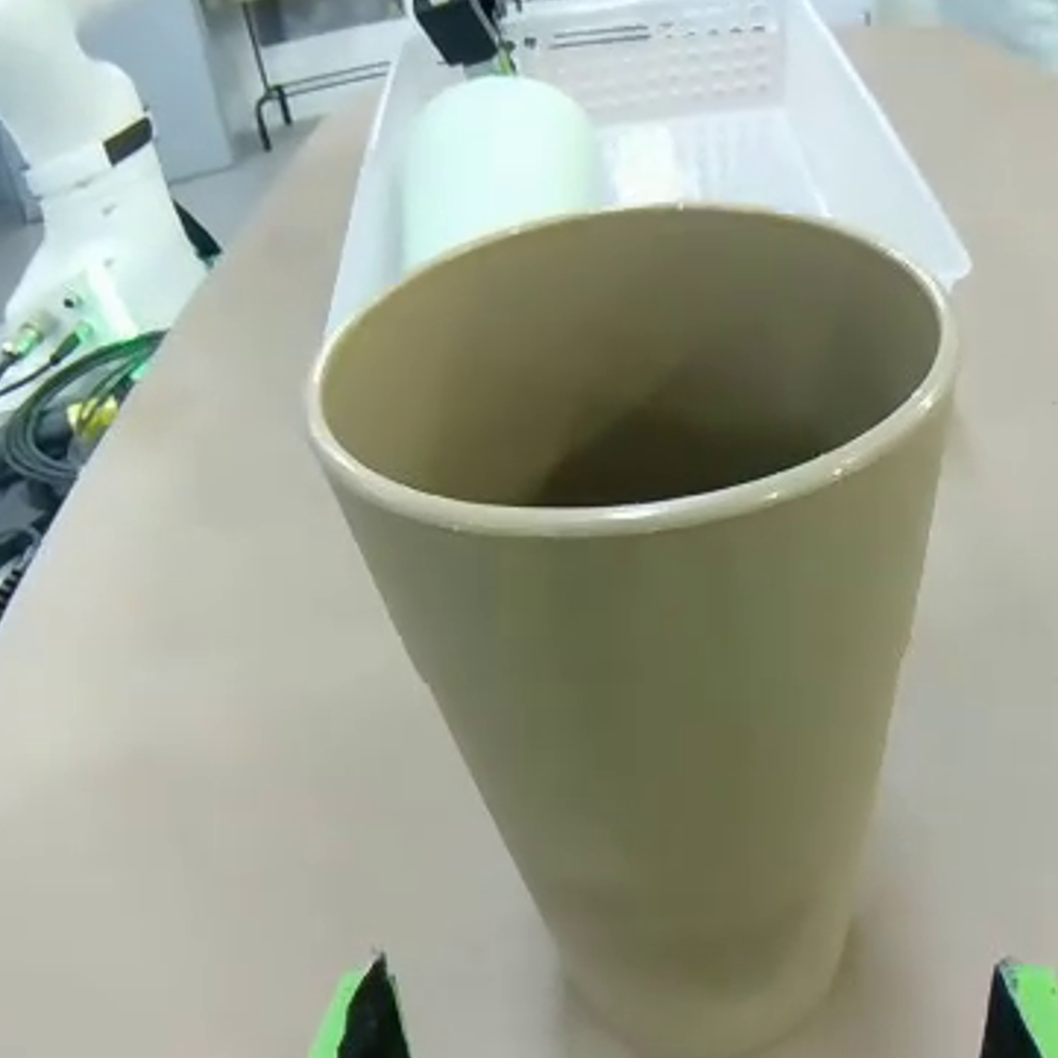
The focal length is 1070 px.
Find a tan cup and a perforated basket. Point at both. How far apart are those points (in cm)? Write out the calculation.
Tan cup: at (634, 444), depth ≈ 18.5 cm
Perforated basket: at (719, 92), depth ≈ 51.6 cm
Gap across the image ≈ 27.5 cm
Depth gap = 51.6 - 18.5 = 33.1 cm
Straight-line distance = sqrt(gap across the image^2 + depth gap^2) = sqrt(27.5^2 + 33.1^2) = 43.0 cm
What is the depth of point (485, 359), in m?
0.165
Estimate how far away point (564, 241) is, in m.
0.160
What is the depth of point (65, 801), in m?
0.290
